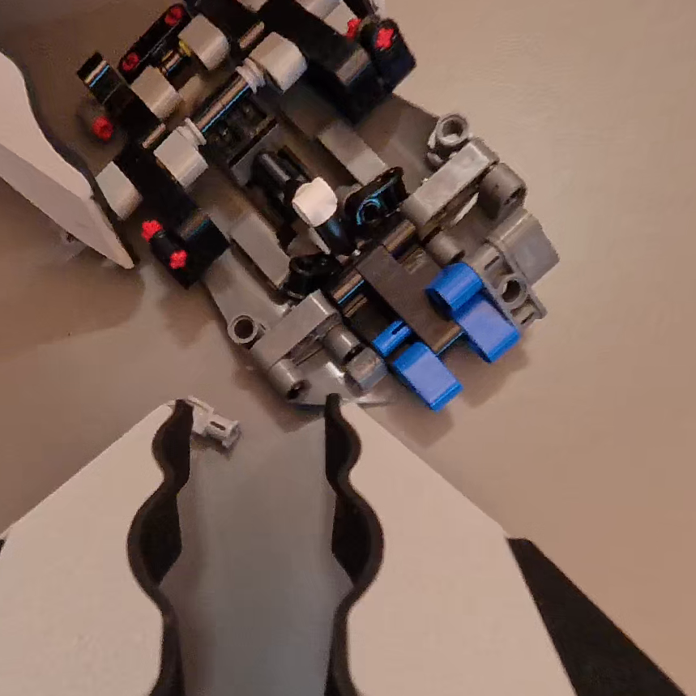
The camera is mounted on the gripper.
**Less than 0.5 m from the camera: is that where pixel x=521, y=30 is? (Y/N)**
Y

**What's the range from the camera to pixel x=645, y=511, in meters?**
0.153 m

**What is the range offset of pixel x=607, y=203 behind pixel x=550, y=649, in meters?**
0.104 m

**What's nearer the camera in this picture, pixel x=662, y=593 or pixel x=193, y=44?**
Pixel x=662, y=593

**I need the actual distance from pixel x=521, y=30 to pixel x=645, y=511, not the on-screen one. Use meters.**
0.128 m

